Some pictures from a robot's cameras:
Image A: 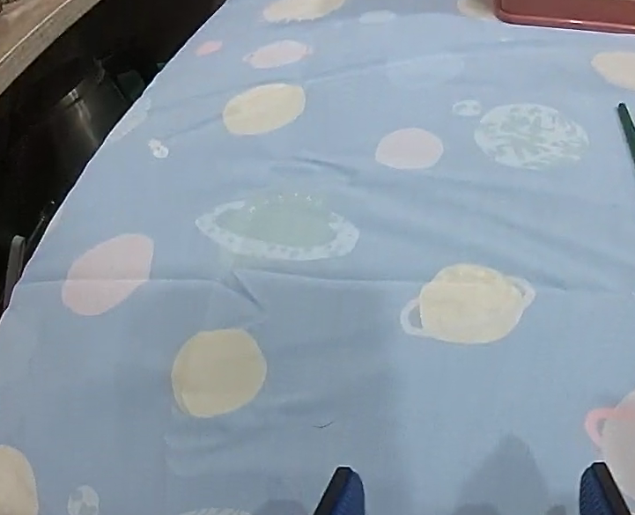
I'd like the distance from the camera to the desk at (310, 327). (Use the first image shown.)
18.6 centimetres
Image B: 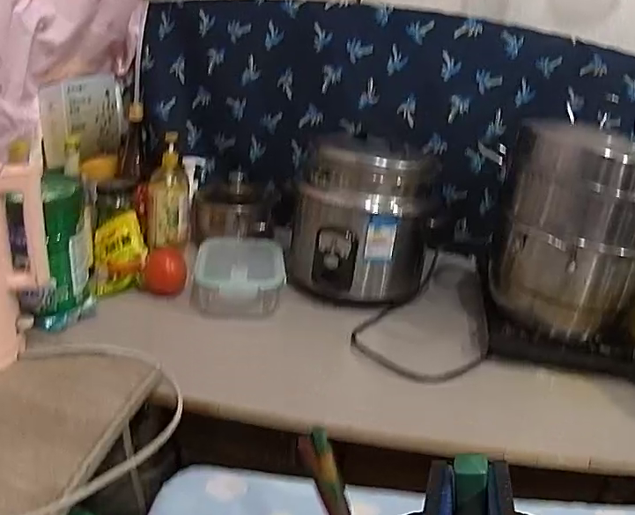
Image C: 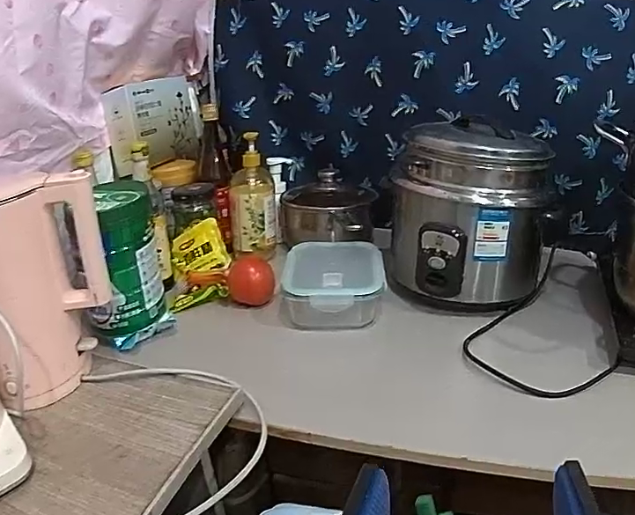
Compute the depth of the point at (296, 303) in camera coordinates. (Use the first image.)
19.5 centimetres
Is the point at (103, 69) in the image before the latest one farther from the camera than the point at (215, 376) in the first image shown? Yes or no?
yes
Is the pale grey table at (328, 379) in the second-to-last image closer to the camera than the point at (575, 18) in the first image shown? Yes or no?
no
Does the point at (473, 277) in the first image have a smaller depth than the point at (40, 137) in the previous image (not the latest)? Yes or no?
yes
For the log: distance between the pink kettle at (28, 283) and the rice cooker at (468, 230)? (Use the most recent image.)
57.0 centimetres
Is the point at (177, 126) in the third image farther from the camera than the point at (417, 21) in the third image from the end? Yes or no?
yes
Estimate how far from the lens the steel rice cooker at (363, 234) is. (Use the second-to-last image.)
86.0 centimetres
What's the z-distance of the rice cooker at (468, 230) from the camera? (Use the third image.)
73.2 centimetres
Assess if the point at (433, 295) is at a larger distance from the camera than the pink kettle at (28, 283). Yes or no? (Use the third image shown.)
yes
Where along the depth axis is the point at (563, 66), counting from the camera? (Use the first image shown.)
26.5 centimetres
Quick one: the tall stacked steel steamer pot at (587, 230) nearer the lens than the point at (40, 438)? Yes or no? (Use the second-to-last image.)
no
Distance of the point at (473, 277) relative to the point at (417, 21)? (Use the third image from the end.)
21.5 centimetres
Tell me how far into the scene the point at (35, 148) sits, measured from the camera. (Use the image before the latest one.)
94.1 centimetres
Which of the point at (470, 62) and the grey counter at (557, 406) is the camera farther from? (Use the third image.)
the point at (470, 62)
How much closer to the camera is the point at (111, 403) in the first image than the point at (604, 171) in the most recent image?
72.5 centimetres
